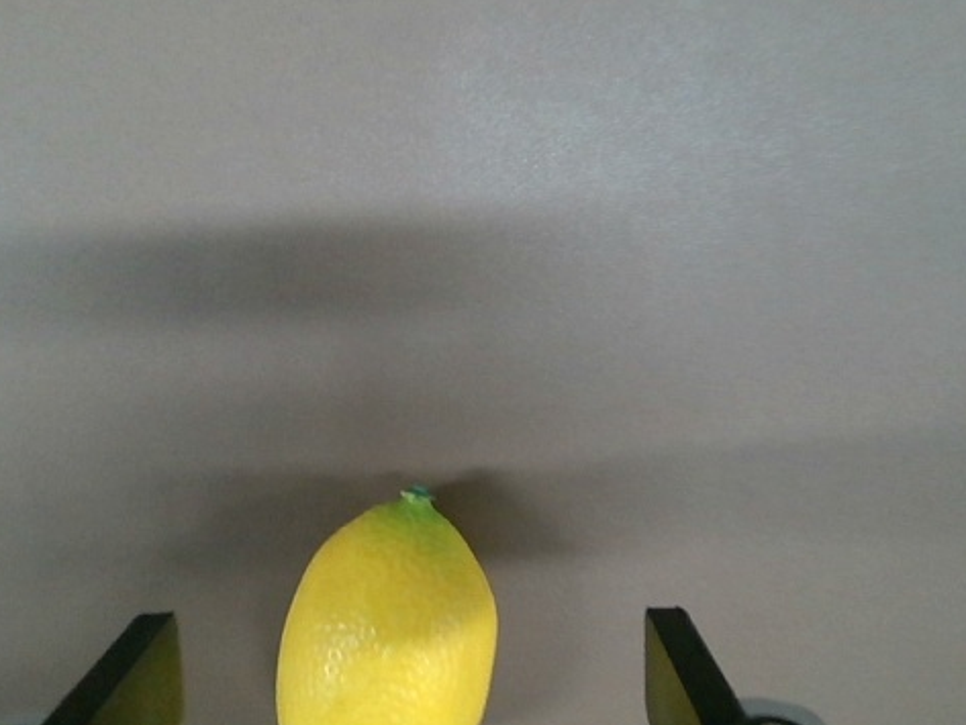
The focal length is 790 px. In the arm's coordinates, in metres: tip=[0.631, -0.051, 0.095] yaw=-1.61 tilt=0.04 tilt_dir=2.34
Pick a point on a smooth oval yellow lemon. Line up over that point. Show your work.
Smooth oval yellow lemon: at (391, 674)
Going straight down, the gripper lands at: (432, 513)
Error right in the picture ≈ -0.009 m
Error up in the picture ≈ -0.030 m
Picture right, in the arm's axes = (cos(yaw), sin(yaw)) = (cos(-1.61), sin(-1.61)) = (-0.039, -0.999)
Picture up, in the arm's axes = (-sin(yaw), cos(yaw)) = (0.999, -0.039)
Move = error right × picture right + error up × picture up = -0.009 × (-0.039, -0.999) + (-0.030) × (0.999, -0.039) = (-0.030, 0.010) m
New position = tip + move = (0.631, -0.051) + (-0.030, 0.010) = (0.601, -0.041) m
Length of the move = √((-0.030)² + 0.010²) = 0.032 m
Lined up to begin with (within 0.02 m)? 0.032 ≥ 0.02, so no
